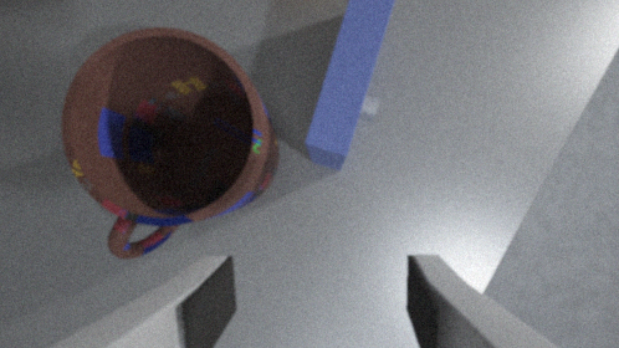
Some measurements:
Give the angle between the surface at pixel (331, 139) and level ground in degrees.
0°
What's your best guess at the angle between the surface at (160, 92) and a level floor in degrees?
87°
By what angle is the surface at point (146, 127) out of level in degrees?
86°
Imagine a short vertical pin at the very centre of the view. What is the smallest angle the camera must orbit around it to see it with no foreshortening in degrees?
85°
